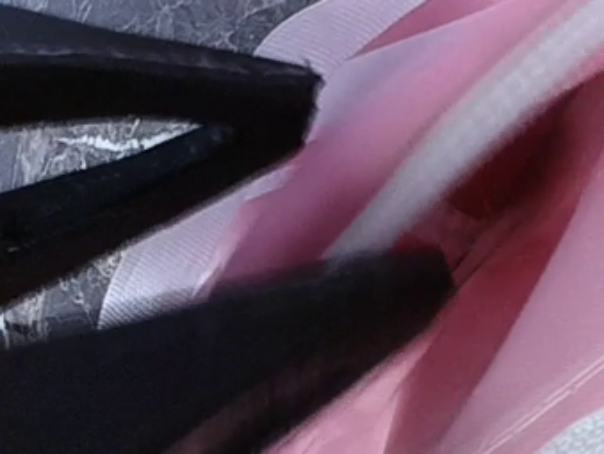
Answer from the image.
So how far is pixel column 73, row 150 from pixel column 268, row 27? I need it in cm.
16 centimetres
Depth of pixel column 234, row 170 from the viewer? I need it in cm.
10 centimetres
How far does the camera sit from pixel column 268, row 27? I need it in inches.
7 inches
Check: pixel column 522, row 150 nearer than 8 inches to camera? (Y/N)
Y
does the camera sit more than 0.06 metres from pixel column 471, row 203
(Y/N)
Y
